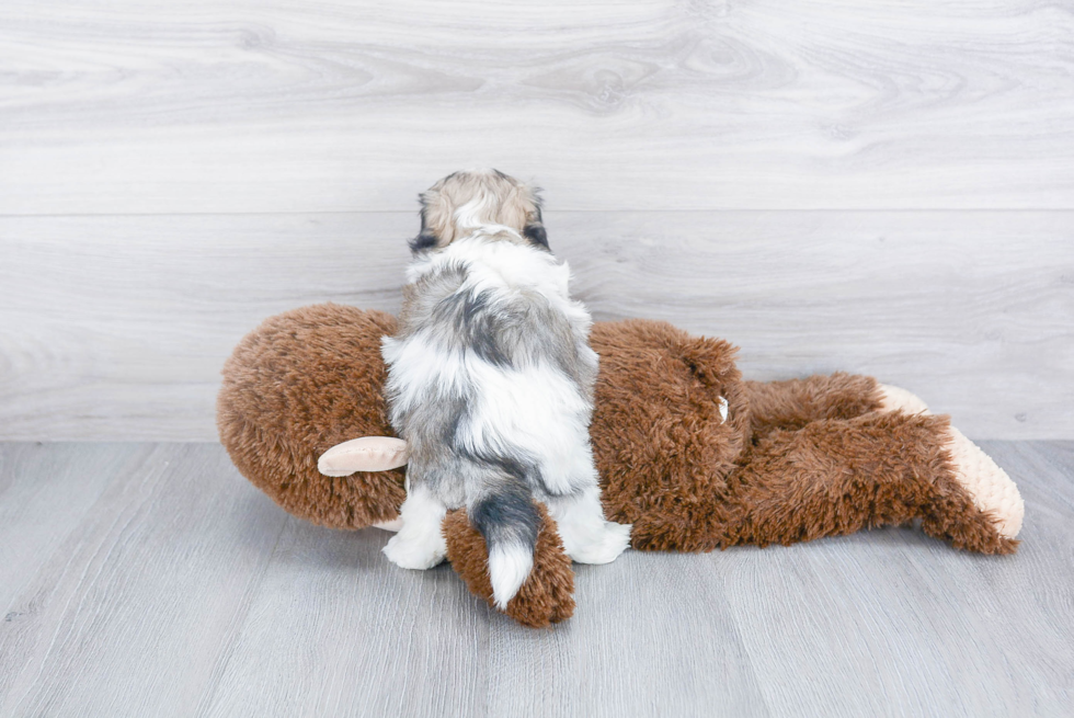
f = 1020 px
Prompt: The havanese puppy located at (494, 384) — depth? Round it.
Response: 0.66m

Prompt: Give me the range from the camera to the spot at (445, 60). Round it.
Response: 0.79m

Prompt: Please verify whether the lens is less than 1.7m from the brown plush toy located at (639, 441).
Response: yes

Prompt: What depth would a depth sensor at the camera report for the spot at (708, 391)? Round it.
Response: 0.74m

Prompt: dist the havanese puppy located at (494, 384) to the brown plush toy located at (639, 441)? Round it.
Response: 0.13m

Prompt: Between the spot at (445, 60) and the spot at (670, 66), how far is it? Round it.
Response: 0.17m

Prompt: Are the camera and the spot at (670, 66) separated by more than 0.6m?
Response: yes

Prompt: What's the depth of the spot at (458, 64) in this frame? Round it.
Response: 0.79m

